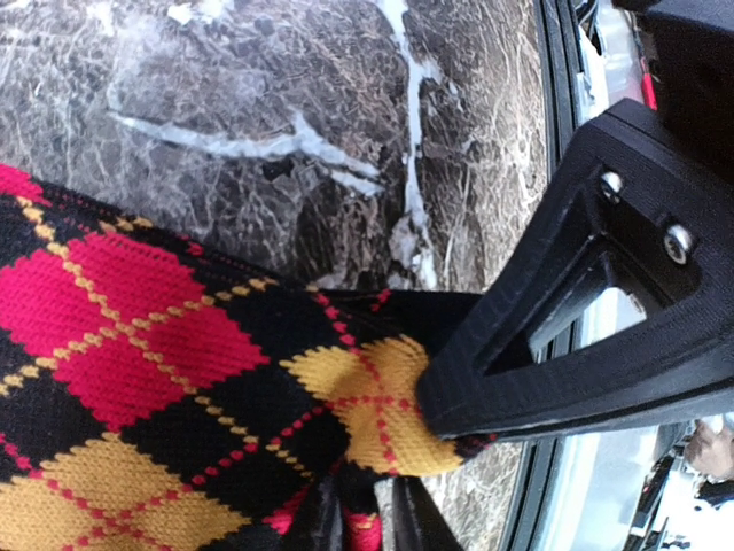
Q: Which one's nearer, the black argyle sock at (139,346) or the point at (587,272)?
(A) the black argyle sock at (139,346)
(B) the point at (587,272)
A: A
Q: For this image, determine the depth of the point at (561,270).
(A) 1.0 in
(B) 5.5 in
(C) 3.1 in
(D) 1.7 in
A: C
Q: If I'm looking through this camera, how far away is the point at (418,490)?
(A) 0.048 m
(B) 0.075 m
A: B
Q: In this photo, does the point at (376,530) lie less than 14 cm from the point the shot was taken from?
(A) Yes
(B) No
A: A
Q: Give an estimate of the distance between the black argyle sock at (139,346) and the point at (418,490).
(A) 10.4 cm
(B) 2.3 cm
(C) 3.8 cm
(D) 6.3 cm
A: D
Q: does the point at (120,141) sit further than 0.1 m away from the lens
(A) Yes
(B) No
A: B
